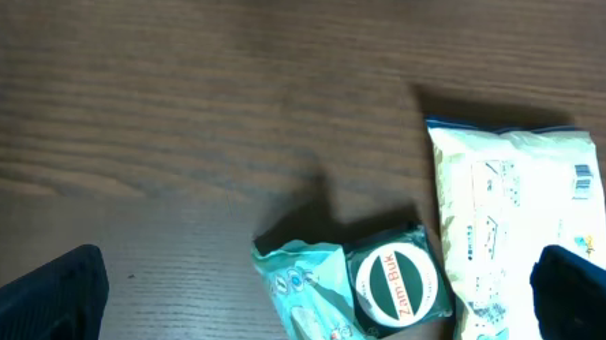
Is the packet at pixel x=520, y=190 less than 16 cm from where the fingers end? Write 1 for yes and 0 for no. 0
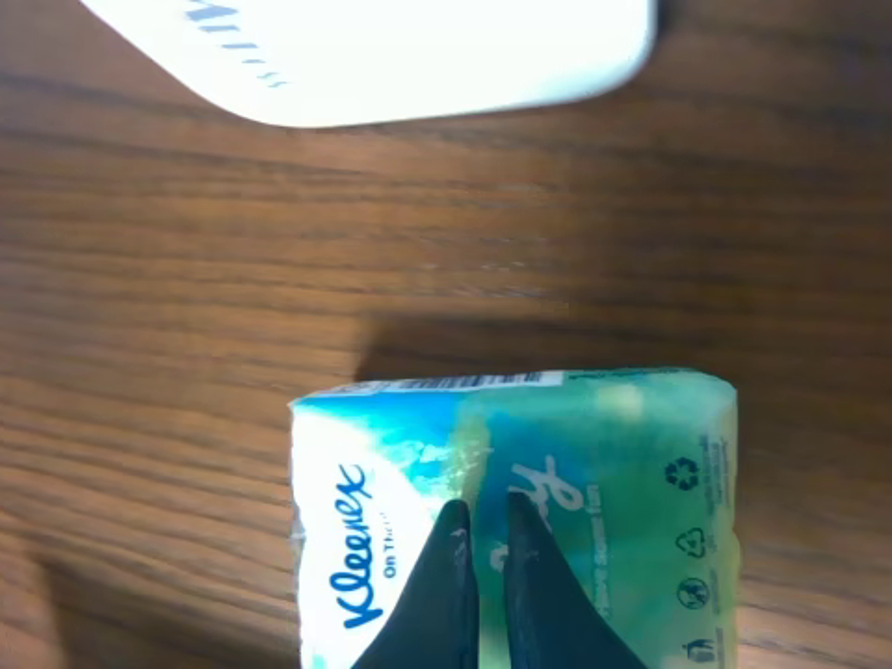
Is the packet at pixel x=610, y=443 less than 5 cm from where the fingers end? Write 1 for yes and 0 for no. 1
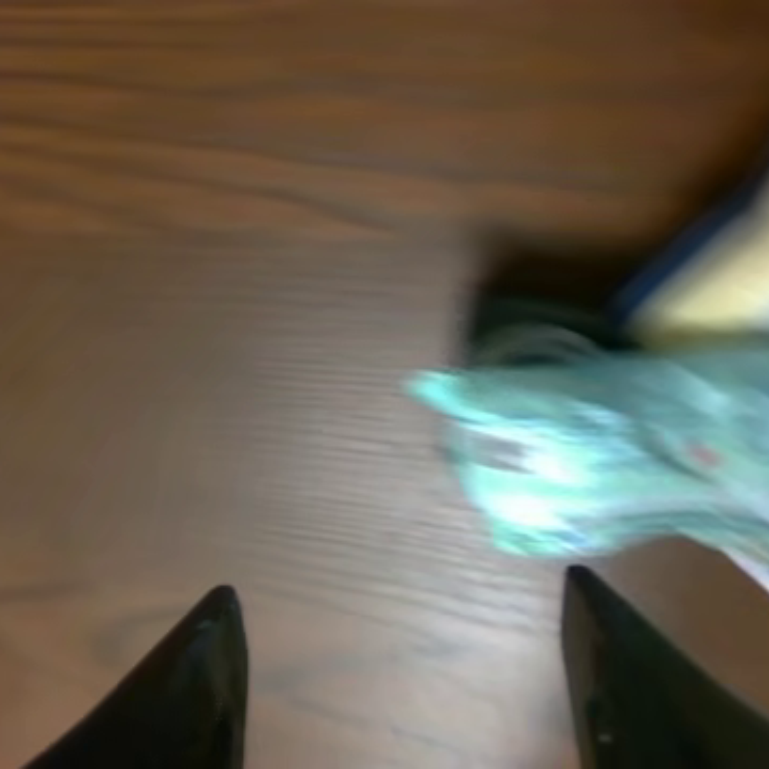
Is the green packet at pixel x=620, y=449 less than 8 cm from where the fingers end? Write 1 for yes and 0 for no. 0
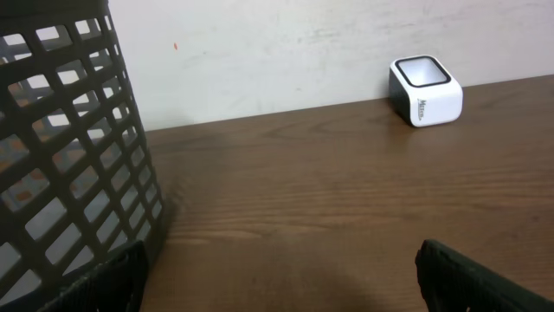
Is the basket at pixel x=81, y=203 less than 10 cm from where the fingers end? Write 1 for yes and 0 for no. 0
